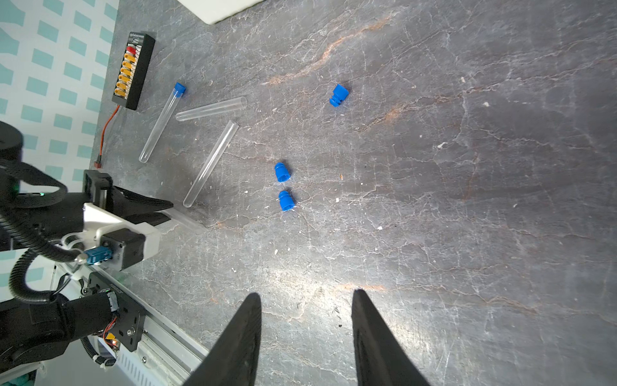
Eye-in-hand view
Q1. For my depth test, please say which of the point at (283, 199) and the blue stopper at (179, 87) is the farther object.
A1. the blue stopper at (179, 87)

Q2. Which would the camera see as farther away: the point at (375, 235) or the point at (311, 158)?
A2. the point at (311, 158)

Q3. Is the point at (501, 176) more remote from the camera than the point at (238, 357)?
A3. yes

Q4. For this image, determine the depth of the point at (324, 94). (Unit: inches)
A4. 10.5 inches

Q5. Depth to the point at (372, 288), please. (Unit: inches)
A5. 8.8 inches

